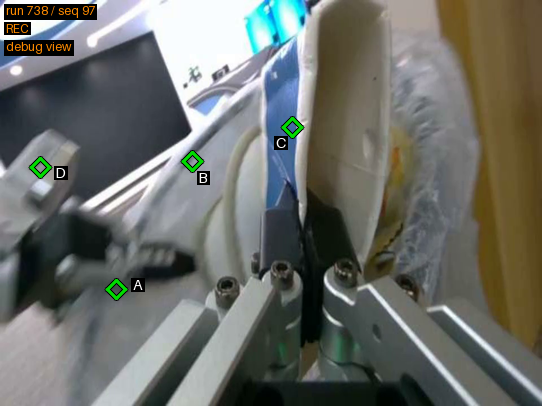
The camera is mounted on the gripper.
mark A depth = 22.8 cm
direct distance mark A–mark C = 19.1 cm
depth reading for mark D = 20.7 cm
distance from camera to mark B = 25.4 cm
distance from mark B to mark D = 11.3 cm
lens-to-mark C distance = 12.5 cm
